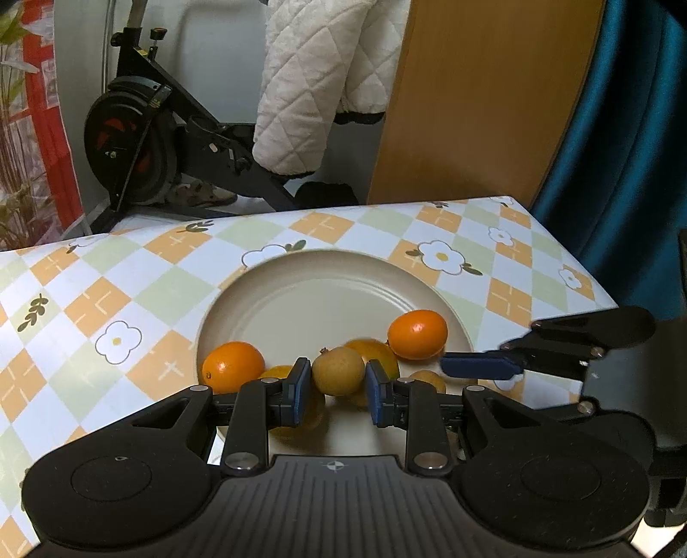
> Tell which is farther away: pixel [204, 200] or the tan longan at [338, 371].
Pixel [204, 200].
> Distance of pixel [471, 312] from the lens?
About 287 millimetres.
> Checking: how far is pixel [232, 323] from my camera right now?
About 227 millimetres.
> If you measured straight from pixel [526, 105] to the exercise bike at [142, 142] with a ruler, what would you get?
About 1054 millimetres.
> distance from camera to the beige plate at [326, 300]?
About 263 millimetres.
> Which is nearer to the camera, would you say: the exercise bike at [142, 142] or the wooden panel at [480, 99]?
The wooden panel.
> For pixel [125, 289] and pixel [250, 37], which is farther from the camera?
Pixel [250, 37].
